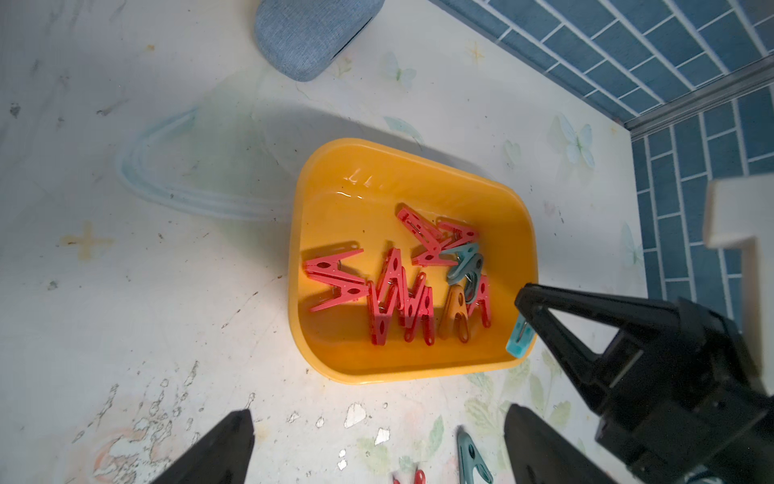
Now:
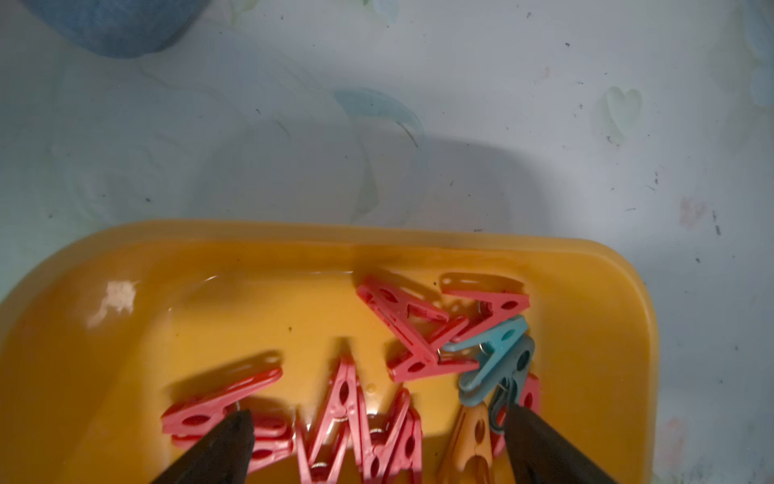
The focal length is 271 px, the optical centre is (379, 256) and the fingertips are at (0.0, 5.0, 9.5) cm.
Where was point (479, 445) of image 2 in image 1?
[461, 306]
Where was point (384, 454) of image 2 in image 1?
[414, 304]
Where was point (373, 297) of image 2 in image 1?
[409, 215]
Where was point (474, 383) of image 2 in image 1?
[455, 273]
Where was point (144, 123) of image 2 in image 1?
[296, 113]
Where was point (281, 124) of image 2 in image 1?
[360, 127]
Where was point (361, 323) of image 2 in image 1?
[398, 234]
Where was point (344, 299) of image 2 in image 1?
[390, 220]
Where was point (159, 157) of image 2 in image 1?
[302, 131]
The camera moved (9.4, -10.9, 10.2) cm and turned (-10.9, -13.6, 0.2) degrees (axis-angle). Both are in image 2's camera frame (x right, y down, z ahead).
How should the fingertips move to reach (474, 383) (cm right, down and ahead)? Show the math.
Same point in image 1: (455, 273)
Lens distortion: small
Corrected for the turn = (455, 273) rotated by (10.9, 13.6, -0.2) degrees = (532, 220)
Parallax in y = 220 − 383 = -163 px
Pixels from centre = 220 − 256 = -36 px
Depth = (focal length × move down − pixels from centre × move ahead) ÷ parallax = (271 × (-10.9) − (-36) × 10.2) ÷ (-163) = (-2953.9 − (-367.2)) ÷ (-163) = -2586.7 ÷ (-163) = 15.9 cm
Right of the camera ≈ 5.5 cm
Down from the camera ≈ 6.9 cm
Offset = (right, down, depth) − fingertips = (5.5, 6.9, 15.9) − (0.0, 5.0, 9.5) = (5.5, 1.9, 6.4) cm
Between the fingers? no
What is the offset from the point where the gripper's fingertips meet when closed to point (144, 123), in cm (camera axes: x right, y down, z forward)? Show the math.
Same point in image 1: (296, 113)
Lens distortion: small
Corrected for the turn = (296, 113) rotated by (10.9, 13.6, -0.2) degrees = (356, 48)
Parallax in x = 356 − 144 = 212 px
Pixels from centre = 356 − 379 = -23 px
Depth = (focal length × move right − pixels from centre × move ahead) ÷ parallax = (271 × 9.4 − (-23) × 10.2) ÷ 212 = (2547.4 − (-234.6)) ÷ 212 = 2782 ÷ 212 = 13.1 cm
Right of the camera ≈ -11.4 cm
Down from the camera ≈ -6.1 cm
Offset = (right, down, depth) − fingertips = (-11.4, -6.1, 13.1) − (0.0, 5.0, 9.5) = (-11.4, -11.1, 3.6) cm
Between the fingers? no
